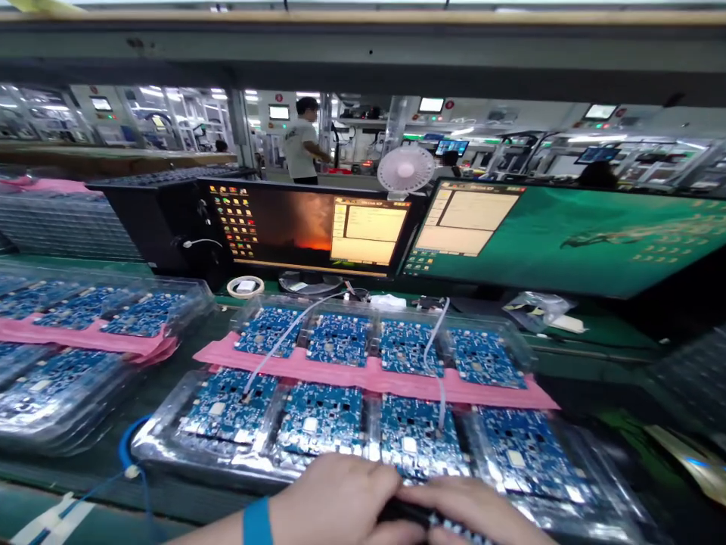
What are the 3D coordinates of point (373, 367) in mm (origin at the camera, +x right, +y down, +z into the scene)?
(16, 218, 424)

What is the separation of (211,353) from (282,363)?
0.408 ft

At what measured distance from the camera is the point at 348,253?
22.96 inches

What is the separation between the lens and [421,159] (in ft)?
1.37

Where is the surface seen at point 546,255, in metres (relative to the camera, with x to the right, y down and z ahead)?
(0.396, -0.048, 0.578)

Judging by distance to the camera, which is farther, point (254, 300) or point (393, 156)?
point (254, 300)

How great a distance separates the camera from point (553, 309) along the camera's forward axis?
2.269 ft

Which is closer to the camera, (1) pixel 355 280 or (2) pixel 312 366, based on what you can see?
(2) pixel 312 366

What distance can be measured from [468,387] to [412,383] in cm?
9.2

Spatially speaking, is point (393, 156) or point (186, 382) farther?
point (393, 156)

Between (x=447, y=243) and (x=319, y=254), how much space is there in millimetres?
296

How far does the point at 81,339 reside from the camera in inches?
14.28

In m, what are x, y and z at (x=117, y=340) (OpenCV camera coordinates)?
(-0.428, 0.156, 0.369)

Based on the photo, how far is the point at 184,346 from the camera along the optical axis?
437 millimetres

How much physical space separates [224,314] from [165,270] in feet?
0.68

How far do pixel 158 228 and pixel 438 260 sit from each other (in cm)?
62.6

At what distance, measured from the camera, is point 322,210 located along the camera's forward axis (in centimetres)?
49.1

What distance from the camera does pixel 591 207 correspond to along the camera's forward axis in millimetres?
486

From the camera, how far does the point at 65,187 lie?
68.2 centimetres

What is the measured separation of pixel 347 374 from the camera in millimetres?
397

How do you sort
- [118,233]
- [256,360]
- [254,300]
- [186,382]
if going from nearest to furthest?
[186,382] < [256,360] < [254,300] < [118,233]

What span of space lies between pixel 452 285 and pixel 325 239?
1.536ft

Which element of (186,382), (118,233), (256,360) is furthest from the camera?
(118,233)
